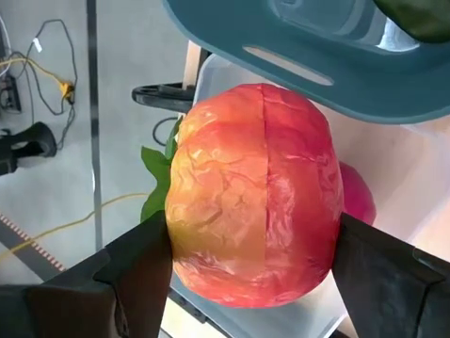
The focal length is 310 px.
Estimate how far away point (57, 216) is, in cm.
241.6
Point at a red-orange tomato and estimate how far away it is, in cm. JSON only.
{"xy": [253, 205], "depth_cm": 8.4}
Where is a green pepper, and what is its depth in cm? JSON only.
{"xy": [431, 19], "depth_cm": 13.0}
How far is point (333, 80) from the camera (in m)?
0.134
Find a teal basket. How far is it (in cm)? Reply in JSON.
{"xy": [325, 46], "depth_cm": 17.2}
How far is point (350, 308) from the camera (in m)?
0.088
